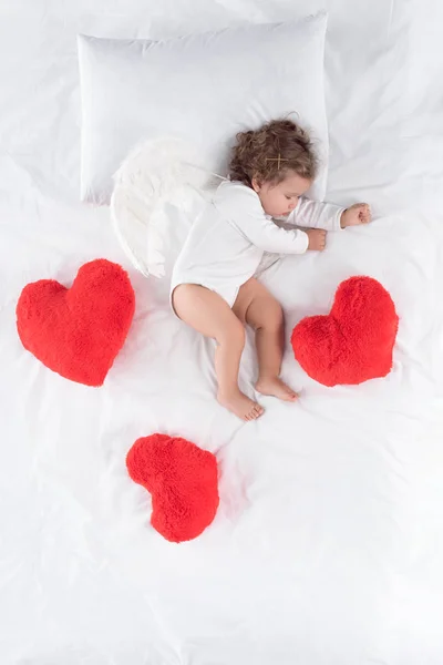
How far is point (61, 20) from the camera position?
4.89 ft

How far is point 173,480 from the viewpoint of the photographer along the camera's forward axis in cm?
126

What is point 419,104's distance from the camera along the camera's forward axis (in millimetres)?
1367

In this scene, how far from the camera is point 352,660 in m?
1.26

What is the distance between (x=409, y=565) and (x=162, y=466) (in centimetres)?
51

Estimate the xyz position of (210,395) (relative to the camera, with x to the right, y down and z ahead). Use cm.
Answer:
(-2, 13, 134)

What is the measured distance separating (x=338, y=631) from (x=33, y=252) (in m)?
1.00

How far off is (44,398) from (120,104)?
2.07ft

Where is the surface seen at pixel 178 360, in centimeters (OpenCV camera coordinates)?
(-9, 6, 137)

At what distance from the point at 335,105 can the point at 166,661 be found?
120 centimetres

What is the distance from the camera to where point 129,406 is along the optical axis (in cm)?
136

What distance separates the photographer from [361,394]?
4.22 ft

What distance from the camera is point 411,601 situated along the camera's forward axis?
125 centimetres

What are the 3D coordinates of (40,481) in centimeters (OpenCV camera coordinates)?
(-38, 31, 137)

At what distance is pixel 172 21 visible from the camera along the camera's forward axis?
145 cm

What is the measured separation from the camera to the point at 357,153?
1374 mm

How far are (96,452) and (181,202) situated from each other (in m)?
0.55

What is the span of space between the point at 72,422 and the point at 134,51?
779 millimetres
